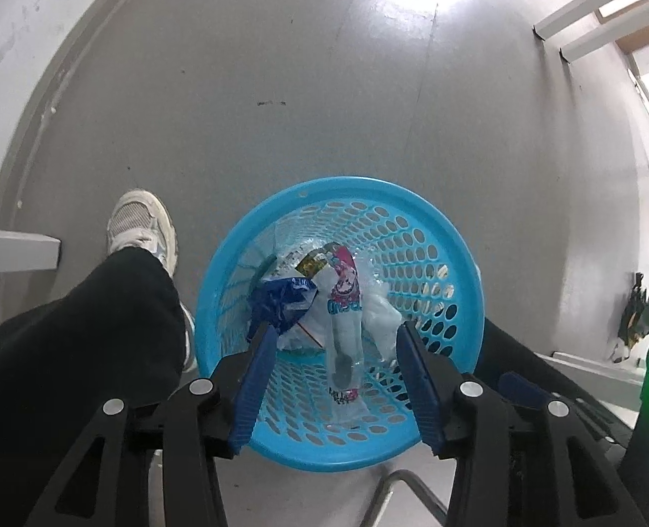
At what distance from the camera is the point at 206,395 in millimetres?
77

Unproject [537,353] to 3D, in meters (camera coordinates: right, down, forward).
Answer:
(0.511, 0.222, 0.590)

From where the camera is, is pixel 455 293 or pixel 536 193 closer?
pixel 455 293

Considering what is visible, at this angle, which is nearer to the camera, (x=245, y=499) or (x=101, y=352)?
(x=101, y=352)

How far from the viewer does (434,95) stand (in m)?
0.54

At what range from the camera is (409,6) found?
0.53 meters

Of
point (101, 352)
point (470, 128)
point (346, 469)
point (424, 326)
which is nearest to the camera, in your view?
point (101, 352)

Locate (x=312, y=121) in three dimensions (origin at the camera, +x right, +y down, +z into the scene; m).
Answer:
(-0.021, -0.244, 0.488)

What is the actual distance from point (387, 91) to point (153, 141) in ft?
1.43

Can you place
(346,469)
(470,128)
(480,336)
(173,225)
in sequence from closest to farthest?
(346,469), (480,336), (173,225), (470,128)

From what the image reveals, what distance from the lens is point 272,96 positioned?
0.47m

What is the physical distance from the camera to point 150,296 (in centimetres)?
26.8

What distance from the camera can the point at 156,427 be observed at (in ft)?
0.22

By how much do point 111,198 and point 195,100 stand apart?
0.22 m

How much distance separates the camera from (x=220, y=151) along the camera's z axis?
1.495 ft

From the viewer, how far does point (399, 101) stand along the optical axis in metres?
0.52

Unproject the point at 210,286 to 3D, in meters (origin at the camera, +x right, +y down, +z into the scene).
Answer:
(-0.086, 0.018, 0.223)

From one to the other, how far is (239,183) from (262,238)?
23.1 centimetres

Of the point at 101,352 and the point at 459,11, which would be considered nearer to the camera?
the point at 101,352

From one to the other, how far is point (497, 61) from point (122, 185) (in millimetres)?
910

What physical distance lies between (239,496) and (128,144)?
67.6cm

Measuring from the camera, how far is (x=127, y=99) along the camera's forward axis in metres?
0.41

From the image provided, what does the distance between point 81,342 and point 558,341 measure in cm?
95.4
